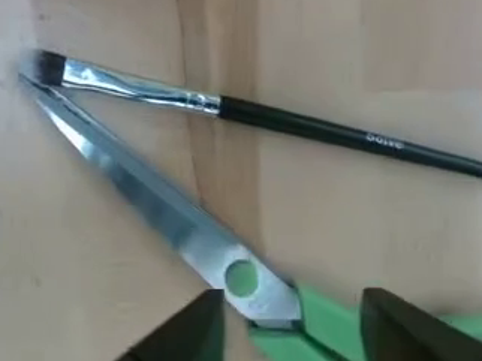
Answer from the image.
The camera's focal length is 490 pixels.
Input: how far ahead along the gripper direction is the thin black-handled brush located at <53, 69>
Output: 1.5 inches.
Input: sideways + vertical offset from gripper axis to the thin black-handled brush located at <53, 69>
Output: Left 2.5 inches, then up 2.0 inches.
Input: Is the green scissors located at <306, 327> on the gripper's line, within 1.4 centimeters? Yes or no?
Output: No.
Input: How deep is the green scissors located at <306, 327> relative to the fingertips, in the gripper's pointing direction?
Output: 1.6 inches.
